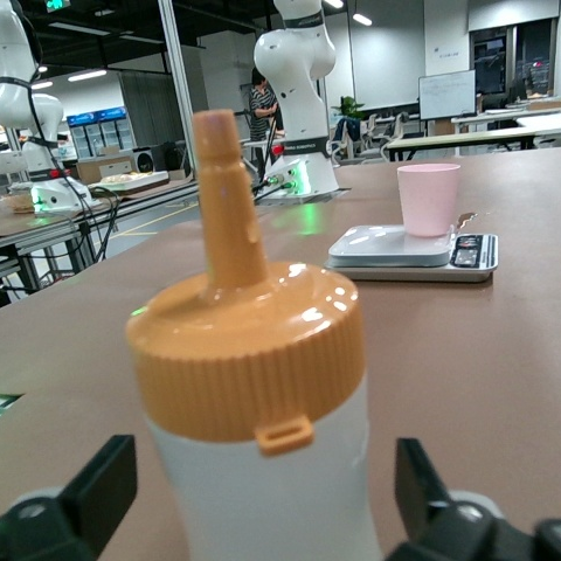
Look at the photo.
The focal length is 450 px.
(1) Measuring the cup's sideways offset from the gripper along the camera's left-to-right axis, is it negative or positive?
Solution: Positive.
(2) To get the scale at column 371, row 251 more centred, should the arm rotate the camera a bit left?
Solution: No.
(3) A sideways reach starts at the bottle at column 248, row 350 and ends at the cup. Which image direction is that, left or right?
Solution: Right.
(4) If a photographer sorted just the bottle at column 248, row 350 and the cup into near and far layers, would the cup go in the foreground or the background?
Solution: The background.
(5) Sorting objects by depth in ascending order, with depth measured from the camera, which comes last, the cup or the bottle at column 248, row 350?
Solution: The cup.
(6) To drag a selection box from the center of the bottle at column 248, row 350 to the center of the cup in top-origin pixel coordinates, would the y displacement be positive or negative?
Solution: Negative.
